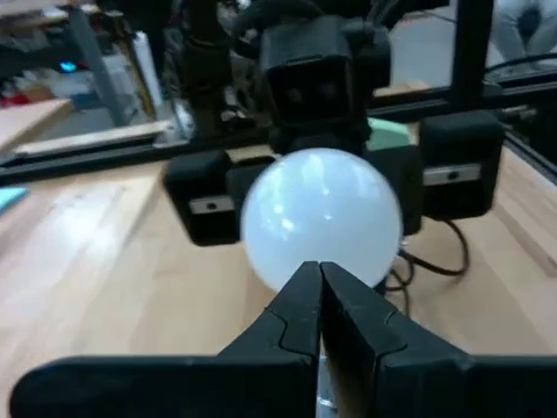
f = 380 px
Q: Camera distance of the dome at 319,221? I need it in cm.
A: 12.2 centimeters
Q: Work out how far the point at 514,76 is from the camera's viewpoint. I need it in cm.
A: 54.1 centimeters
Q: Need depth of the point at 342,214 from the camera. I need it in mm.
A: 122 millimeters
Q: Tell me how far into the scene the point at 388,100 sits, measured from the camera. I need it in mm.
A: 550 millimeters
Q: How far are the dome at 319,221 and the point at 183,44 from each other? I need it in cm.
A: 39.2 centimeters
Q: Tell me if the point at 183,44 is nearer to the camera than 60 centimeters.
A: Yes
